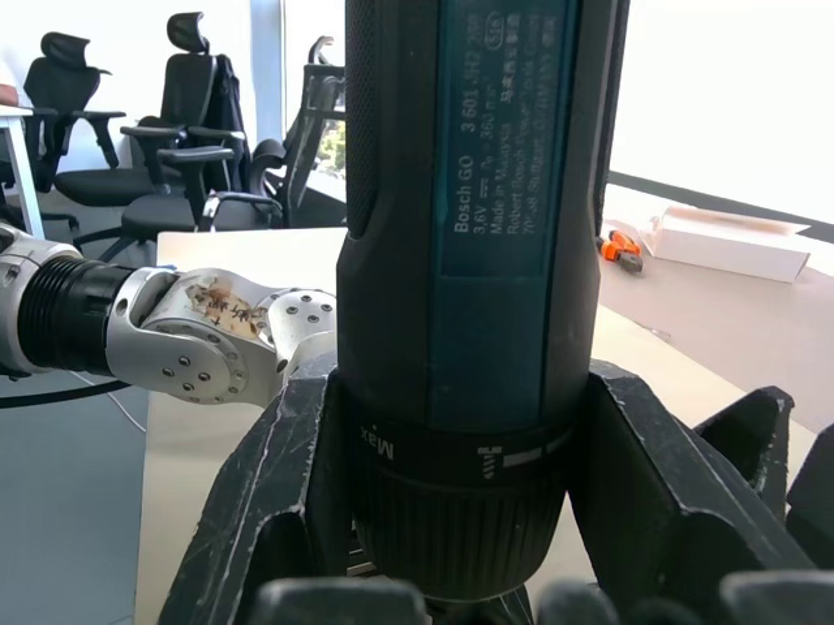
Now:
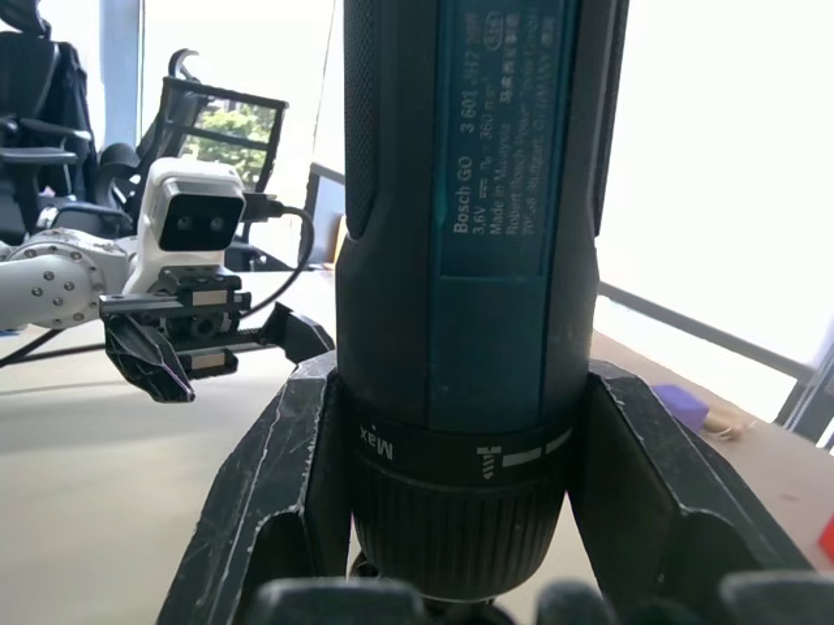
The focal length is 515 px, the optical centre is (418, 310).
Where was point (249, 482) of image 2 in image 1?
on the gripper
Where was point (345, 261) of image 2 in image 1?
on the gripper
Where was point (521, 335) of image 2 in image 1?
on the gripper
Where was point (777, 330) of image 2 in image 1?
out of view
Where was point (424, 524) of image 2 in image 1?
on the gripper
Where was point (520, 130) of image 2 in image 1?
on the gripper
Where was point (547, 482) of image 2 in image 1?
on the gripper
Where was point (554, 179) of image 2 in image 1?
on the gripper
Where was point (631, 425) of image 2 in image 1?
on the gripper
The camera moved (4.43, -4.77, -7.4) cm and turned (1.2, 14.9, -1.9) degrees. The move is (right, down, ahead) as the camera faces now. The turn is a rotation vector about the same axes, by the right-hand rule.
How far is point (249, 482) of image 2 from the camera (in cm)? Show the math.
Match in image 1: it moves with the camera, so can't triangulate
Estimated depth ~ 6.1 cm
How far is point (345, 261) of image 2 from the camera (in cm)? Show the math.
Match in image 1: it moves with the camera, so can't triangulate
Estimated depth ~ 7.3 cm
